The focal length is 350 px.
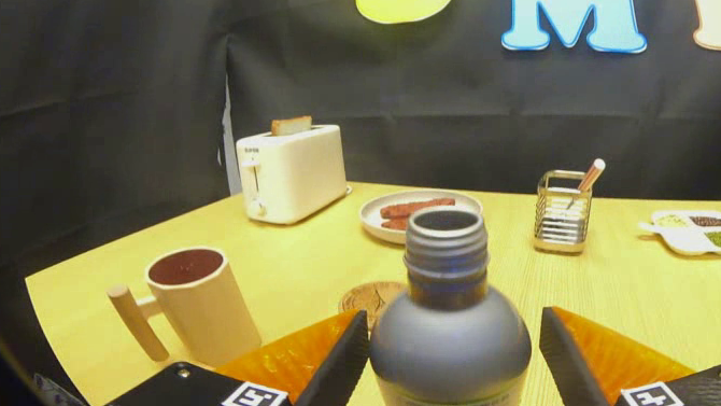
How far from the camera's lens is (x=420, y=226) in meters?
0.115

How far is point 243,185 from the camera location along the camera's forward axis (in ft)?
2.096

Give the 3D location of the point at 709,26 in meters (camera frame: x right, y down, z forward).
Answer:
(0.685, -0.421, 0.355)

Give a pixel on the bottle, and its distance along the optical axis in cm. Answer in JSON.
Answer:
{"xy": [450, 357], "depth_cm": 10.2}

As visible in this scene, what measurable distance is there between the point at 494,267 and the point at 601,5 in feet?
2.112

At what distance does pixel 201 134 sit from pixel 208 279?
993 mm

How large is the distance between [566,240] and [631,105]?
42.0cm

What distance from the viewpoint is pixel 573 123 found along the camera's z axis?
606 mm

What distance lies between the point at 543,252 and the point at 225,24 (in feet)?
4.154

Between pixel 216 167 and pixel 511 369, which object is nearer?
pixel 511 369

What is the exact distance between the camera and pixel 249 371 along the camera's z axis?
10.3cm

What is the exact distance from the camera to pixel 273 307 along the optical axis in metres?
0.363

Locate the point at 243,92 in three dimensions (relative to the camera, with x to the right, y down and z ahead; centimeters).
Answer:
(-41.7, -40.9, 110.3)

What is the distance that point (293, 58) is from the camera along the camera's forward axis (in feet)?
3.118

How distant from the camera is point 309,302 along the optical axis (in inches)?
14.53

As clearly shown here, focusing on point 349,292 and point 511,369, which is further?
point 349,292

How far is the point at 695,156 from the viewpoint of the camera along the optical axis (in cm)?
47.0

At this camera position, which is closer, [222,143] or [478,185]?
[478,185]
